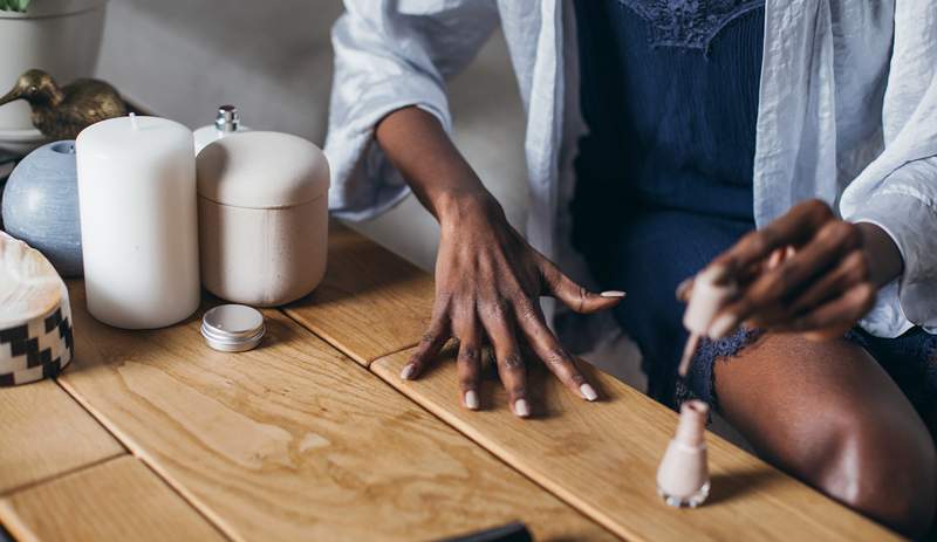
Could you tell me how long the white candle at x=138, y=221 is in the real world, in inches? Answer in JSON.
Answer:
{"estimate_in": 5.3}
Could you tell me how long the nail polish bottle at x=686, y=460 is in the real world, in inches? Answer in JSON.
Answer:
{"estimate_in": 2.4}
Could you tell me how long the jar lid at x=262, y=170 is in the real world, in inches? Answer in JSON.
Answer:
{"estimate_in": 3.4}
Find the true width of the lidded ceramic jar at x=264, y=218. Report lengths in inches. Answer in JSON.
Answer:
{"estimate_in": 3.3}
how wide the round tin at x=233, y=328 is, in inches? Answer in JSON.
Answer:
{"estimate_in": 1.6}
Between the nail polish bottle at x=686, y=460 and the jar lid at x=262, y=170, what's closest to the camera? Answer in JSON.
Answer:
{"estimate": "nail polish bottle"}
Quick check: width of the white candle at x=138, y=221, in inches? Answer in JSON.
Answer:
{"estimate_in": 2.9}
Would the nail polish bottle at x=686, y=460 make it through a 2 in-wide passage? Answer in JSON.
Answer:
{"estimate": true}
